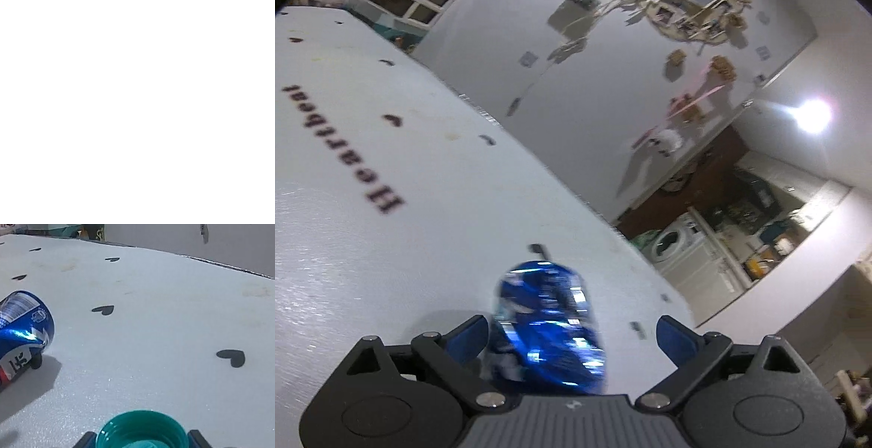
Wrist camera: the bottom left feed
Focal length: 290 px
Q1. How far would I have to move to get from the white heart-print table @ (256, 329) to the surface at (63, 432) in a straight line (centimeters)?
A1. 21.8 cm

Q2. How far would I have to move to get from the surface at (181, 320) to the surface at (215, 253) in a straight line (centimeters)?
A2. 84.1 cm

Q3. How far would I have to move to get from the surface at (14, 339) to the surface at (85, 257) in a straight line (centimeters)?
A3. 39.4 cm

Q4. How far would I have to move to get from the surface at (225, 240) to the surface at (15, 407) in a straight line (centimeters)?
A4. 99.3 cm

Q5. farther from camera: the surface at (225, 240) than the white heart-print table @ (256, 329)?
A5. Yes

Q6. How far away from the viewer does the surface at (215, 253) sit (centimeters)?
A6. 106.0 cm

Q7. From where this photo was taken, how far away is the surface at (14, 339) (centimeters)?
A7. 20.9 cm

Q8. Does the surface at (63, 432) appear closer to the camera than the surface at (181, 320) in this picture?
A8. Yes

